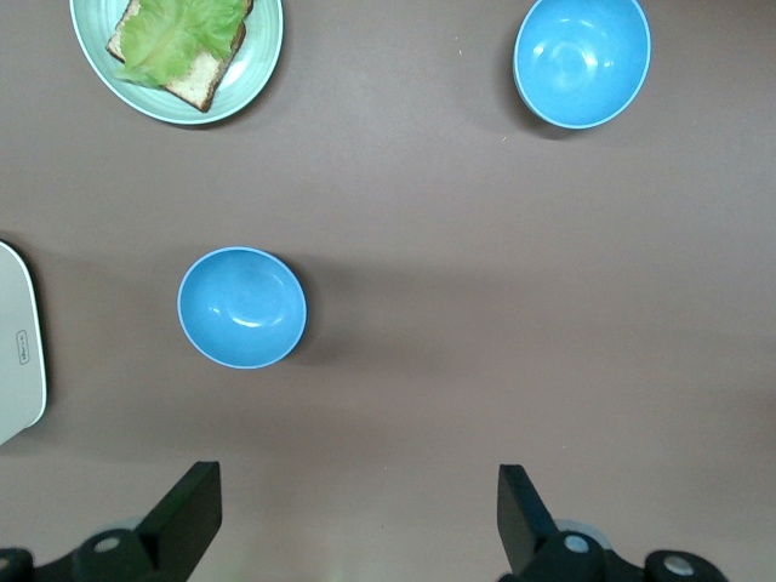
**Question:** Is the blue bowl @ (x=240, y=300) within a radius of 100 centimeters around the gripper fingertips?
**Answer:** yes

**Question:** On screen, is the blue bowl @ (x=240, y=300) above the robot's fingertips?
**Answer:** yes

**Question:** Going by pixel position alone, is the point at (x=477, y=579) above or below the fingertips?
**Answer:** below

